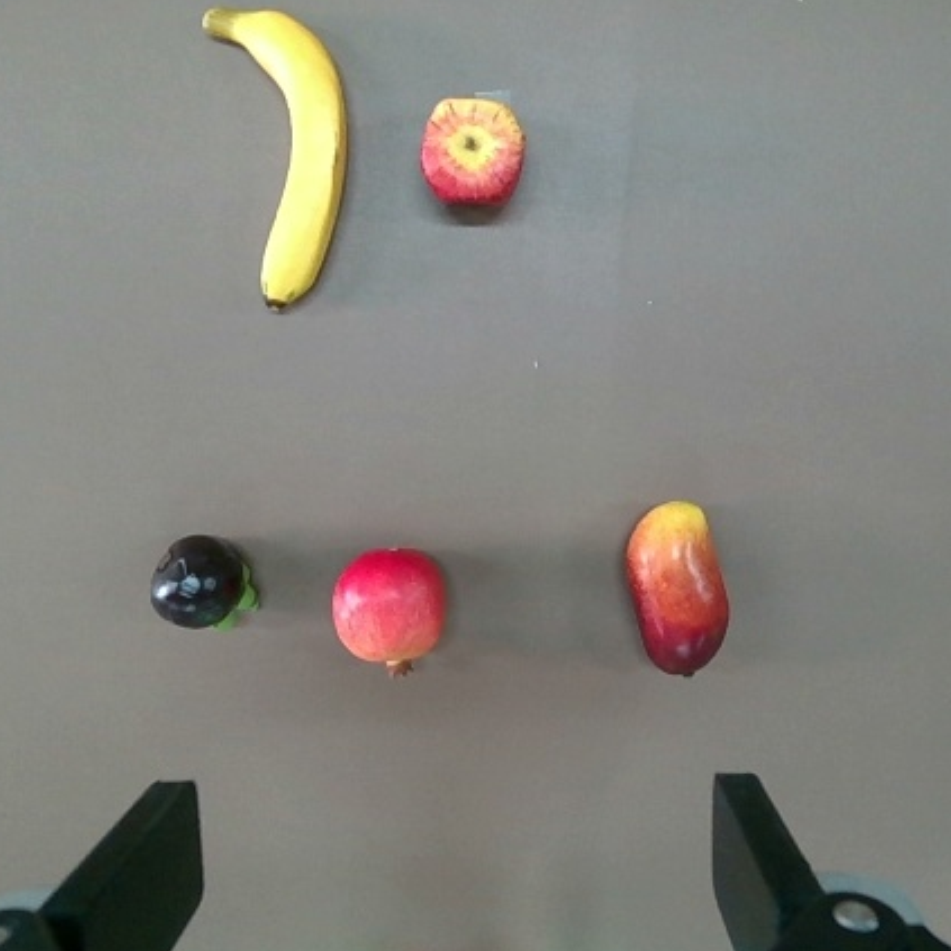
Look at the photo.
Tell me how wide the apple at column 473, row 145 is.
6.0 centimetres
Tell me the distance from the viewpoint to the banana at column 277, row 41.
54.3 centimetres
